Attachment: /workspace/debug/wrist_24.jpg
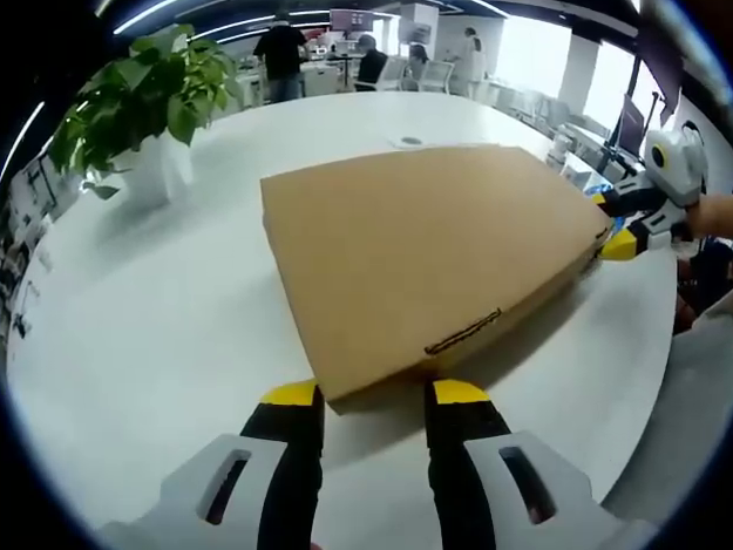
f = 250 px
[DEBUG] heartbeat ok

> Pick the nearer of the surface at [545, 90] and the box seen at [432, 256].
The box seen at [432, 256], I think.
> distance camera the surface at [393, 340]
Approximately 89 mm.
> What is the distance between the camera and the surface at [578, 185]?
326 mm or so.
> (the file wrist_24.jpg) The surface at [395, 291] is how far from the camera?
Around 101 mm.
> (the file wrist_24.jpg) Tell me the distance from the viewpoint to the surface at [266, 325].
Close to 188 mm.
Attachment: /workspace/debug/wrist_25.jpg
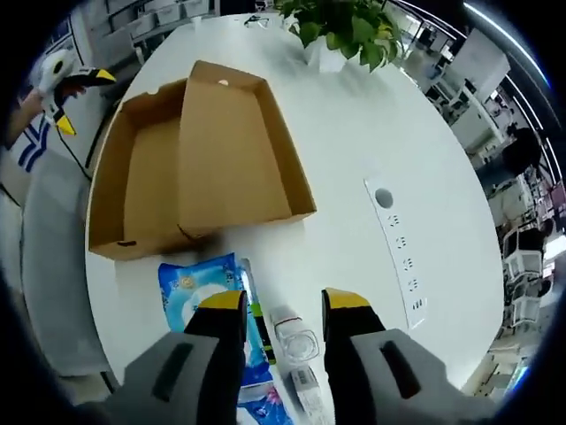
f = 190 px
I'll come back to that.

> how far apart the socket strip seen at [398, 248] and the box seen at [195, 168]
Close to 333 mm.
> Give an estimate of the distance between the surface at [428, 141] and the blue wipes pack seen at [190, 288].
Just about 654 mm.
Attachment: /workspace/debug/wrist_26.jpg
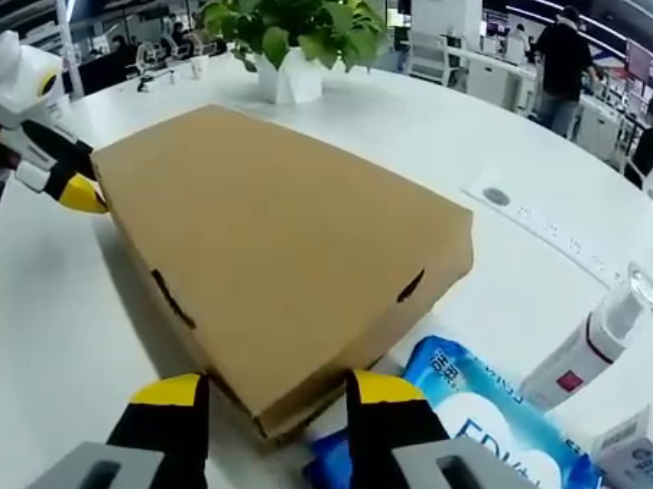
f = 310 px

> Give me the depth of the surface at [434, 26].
Maybe 3937 mm.
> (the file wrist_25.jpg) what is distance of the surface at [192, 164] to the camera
Around 196 mm.
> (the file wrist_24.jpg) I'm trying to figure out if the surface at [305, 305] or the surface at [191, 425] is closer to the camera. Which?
That's the surface at [305, 305].
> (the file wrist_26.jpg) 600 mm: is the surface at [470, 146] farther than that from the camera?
no
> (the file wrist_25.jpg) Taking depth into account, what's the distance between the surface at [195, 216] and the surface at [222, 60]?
Somewhere around 553 mm.
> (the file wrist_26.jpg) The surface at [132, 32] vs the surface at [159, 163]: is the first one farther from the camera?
yes
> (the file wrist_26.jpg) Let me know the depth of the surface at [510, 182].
It's roughly 387 mm from the lens.
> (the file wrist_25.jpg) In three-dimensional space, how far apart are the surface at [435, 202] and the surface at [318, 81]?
Approximately 428 mm.
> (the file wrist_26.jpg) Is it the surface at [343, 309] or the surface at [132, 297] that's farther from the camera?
The surface at [132, 297] is more distant.
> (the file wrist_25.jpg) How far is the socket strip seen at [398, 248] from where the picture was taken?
Approximately 274 mm.
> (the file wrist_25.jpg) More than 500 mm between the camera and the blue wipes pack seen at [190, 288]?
no
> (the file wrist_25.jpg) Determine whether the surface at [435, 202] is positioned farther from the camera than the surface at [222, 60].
no
